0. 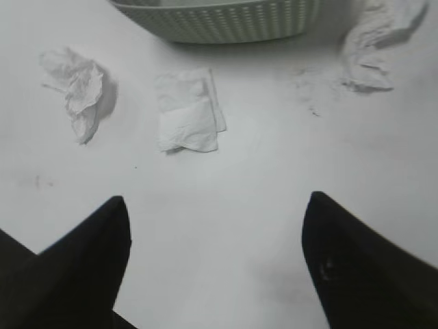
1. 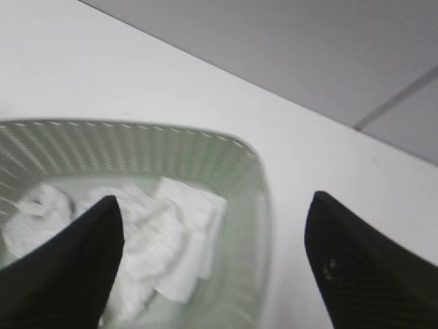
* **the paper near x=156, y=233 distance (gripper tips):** 16.0 cm
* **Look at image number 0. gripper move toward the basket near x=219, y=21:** right: 0.6 cm, up: 5.6 cm, forward: 20.5 cm
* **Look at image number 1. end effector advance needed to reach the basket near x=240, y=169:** 10.7 cm
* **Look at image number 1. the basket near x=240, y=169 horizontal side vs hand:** right
